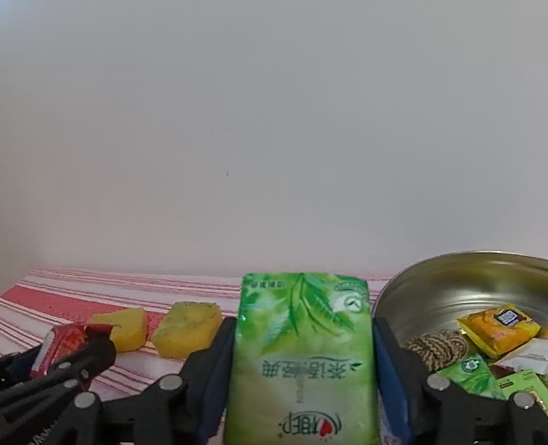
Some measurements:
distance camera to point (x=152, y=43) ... 14.3 inches
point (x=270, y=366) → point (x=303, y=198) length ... 12.3 inches
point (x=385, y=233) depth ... 15.1 inches
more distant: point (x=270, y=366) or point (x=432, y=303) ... Point (x=432, y=303)
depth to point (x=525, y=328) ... 7.7 inches
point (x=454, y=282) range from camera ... 10.3 inches
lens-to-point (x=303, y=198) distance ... 15.5 inches
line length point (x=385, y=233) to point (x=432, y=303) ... 5.8 inches
